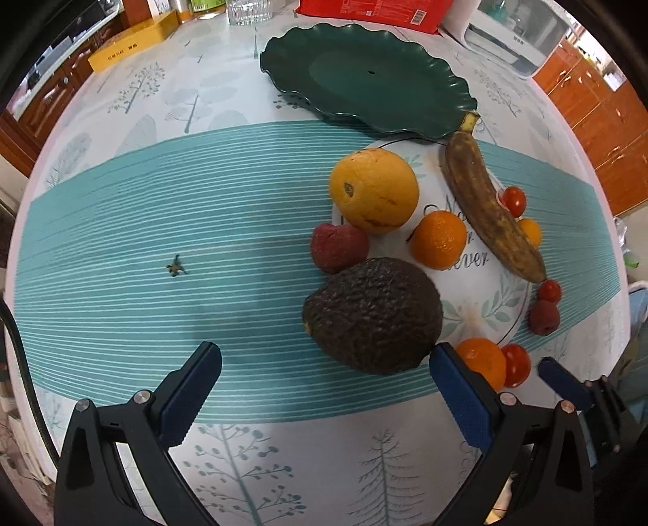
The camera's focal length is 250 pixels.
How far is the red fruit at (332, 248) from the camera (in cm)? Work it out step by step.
Real span ~ 3.3 cm
Edges: (310, 248), (369, 248)
Span in the image = 369 - 310 = 59 px
Distance from the camera = focal length * real span / span in the image = 250 * 3.3 / 59 = 14.0 cm
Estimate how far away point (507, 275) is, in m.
0.175
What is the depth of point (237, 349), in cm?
14.3
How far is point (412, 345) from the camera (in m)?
0.104
